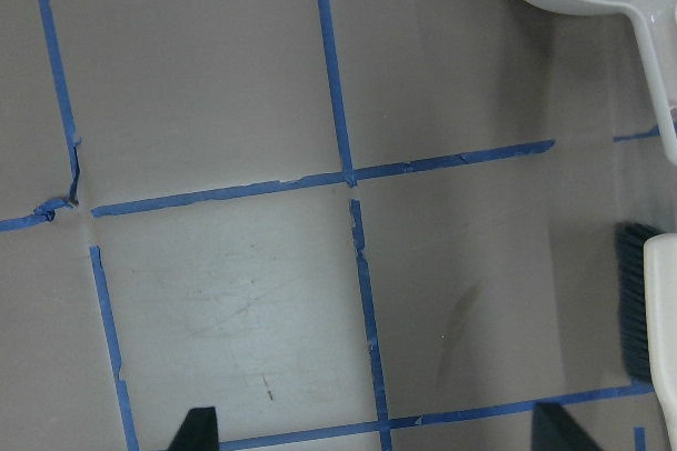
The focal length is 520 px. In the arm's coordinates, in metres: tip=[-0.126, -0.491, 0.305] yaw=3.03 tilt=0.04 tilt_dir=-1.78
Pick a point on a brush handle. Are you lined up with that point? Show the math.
Brush handle: pixel (663, 249)
Going straight down, the gripper lands at: (346, 273)
Error right in the picture ≈ 0.254 m
Error up in the picture ≈ 0.023 m
Picture right, in the arm's axes = (cos(yaw), sin(yaw)) = (cos(3.03), sin(3.03)) = (-0.994, 0.111)
Picture up, in the arm's axes = (-sin(yaw), cos(yaw)) = (-0.111, -0.994)
Move = error right × picture right + error up × picture up = 0.254 × (-0.994, 0.111) + 0.023 × (-0.111, -0.994) = (-0.255, 0.005) m
New position = tip + move = (-0.126, -0.491) + (-0.255, 0.005) = (-0.381, -0.486) m
Length of the move = √((-0.255)² + 0.005²) = 0.255 m
Lined up (within 0.02 m)? 0.255 ≥ 0.02, so no
